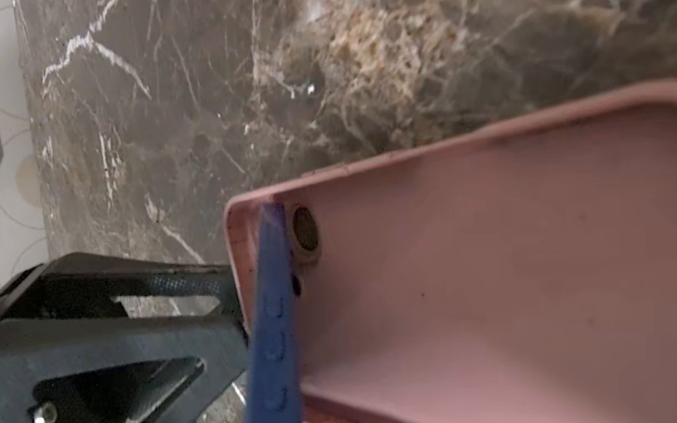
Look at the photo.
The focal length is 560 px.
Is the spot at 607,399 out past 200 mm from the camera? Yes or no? no
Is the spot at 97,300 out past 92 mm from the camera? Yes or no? yes
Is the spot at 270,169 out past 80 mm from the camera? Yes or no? yes
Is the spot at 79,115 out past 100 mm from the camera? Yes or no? yes
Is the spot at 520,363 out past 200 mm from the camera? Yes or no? no
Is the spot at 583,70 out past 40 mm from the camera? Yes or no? yes
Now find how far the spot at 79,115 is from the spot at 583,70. about 337 mm
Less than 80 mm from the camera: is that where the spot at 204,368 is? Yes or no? no
